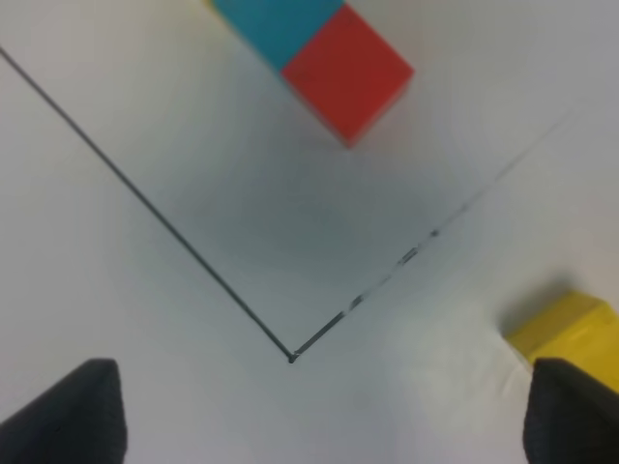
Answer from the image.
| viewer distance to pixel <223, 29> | 28.1cm |
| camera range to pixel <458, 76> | 26.9cm |
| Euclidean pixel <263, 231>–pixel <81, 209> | 9.0cm |
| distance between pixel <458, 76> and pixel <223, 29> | 11.3cm |
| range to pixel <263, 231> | 27.8cm |
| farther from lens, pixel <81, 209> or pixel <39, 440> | Pixel <81, 209> |
